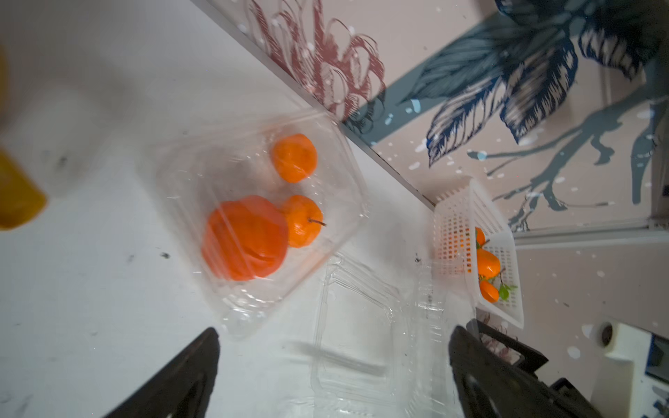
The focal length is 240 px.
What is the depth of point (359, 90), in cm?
39.6
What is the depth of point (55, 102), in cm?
18.2
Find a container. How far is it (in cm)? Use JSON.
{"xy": [210, 169], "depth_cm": 25.1}
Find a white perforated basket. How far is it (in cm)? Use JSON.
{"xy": [465, 209], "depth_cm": 52.6}
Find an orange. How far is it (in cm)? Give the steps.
Pixel: (293, 151)
Endpoints: (274, 167), (315, 147)
Size in the image = sqrt((315 - 274)^2 + (167 - 147)^2) = 46 px
True size: about 5.7 cm
Depth = focal length * true size / size in the image = 240 * 5.7 / 46 = 29.7 cm
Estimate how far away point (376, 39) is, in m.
0.325
